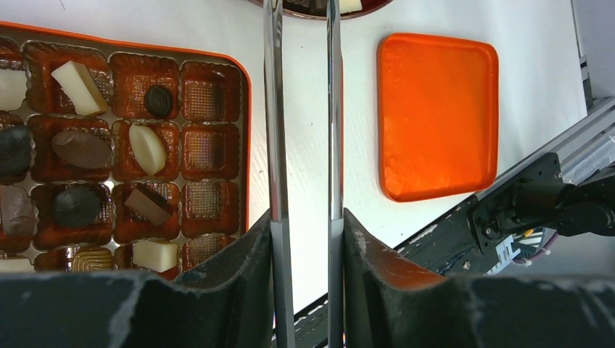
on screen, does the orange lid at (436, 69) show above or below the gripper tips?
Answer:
In the 2D image, the orange lid at (436, 69) is above the gripper tips.
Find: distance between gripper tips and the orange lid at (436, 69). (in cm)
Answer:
The gap is 30.6 cm.
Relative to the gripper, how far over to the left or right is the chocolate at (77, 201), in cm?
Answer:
Just about 16.0 cm to the left.
